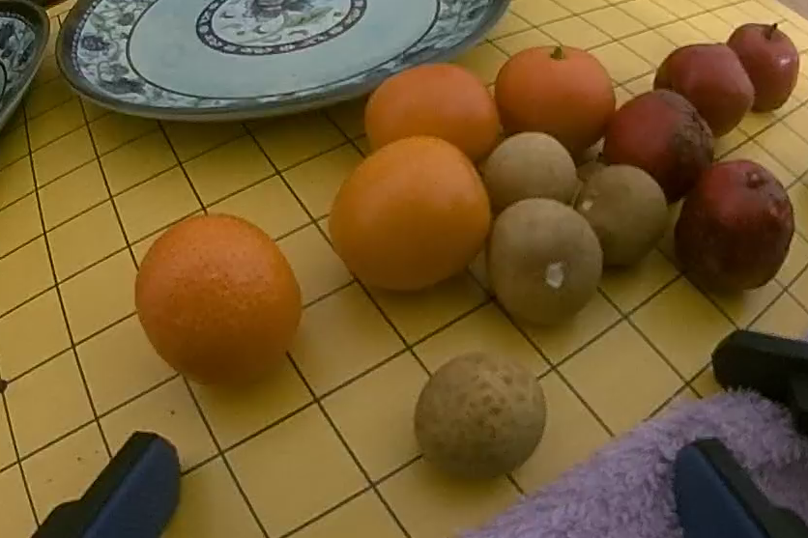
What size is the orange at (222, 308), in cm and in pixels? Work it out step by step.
Actual size ≈ 3.4 cm
Endpoints: (179, 223), (257, 378)
Size in pixels = √((257 - 179)² + (378 - 223)²) = 174 px
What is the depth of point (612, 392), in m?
0.125
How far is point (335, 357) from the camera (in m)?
0.129
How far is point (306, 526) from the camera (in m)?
0.106
